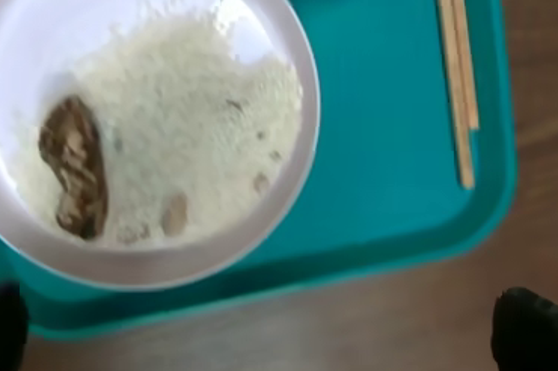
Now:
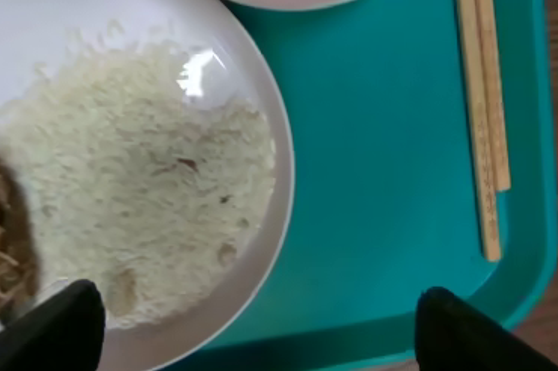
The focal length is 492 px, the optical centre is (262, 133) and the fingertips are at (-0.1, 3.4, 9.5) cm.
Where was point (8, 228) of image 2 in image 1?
[90, 154]
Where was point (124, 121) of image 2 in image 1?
[184, 70]
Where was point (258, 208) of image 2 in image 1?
[288, 143]
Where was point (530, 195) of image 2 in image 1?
[493, 135]
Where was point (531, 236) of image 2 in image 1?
[495, 168]
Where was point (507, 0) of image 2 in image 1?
out of view
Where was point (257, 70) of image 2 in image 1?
[290, 29]
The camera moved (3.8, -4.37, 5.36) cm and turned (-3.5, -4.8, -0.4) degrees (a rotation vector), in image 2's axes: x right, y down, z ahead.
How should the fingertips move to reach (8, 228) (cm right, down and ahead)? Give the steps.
Same point in image 1: (90, 154)
Lens distortion: small
With the camera's turn undone = (90, 154) rotated by (3.5, 4.8, 0.4) degrees = (135, 123)
Disparity in x = 135 - 8 = 127 px
Pixels from centre = 135 - 262 = -127 px
Depth = (focal length * move right - pixels from centre * move ahead) / disparity = (492 * 3.8 - (-127) * 5.36) / 127 = (1869.6 - (-680.72)) / 127 = 2550.32 / 127 = 20.1 cm
Right of the camera = (x - centre x) * depth / focal length = (8 - 262) * 20.1 / 492 = -10.4 cm
Down from the camera = (y - centre y) * depth / focal length = (228 - 133) * 20.1 / 492 = 3.9 cm
Offset = (right, down, depth) - fingertips = (-10.4, 3.9, 20.1) - (-0.1, 3.4, 9.5) = (-10.3, 0.5, 10.6) cm
Would the fingertips close on that exact spot? no
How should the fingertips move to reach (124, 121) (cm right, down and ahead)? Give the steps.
Same point in image 1: (184, 70)
Lens distortion: small
With the camera's turn undone = (184, 70) rotated by (3.5, 4.8, 0.4) degrees = (226, 40)
Disparity in x = 226 - 124 = 102 px
Pixels from centre = 226 - 262 = -36 px
Depth = (focal length * move right - pixels from centre * move ahead) / disparity = (492 * 3.8 - (-36) * 5.36) / 102 = (1869.6 - (-192.96)) / 102 = 2062.56 / 102 = 20.2 cm
Right of the camera = (x - centre x) * depth / focal length = (124 - 262) * 20.2 / 492 = -5.7 cm
Down from the camera = (y - centre y) * depth / focal length = (121 - 133) * 20.2 / 492 = -0.5 cm
Offset = (right, down, depth) - fingertips = (-5.7, -0.5, 20.2) - (-0.1, 3.4, 9.5) = (-5.6, -3.9, 10.7) cm
Would the fingertips close on that exact spot? no
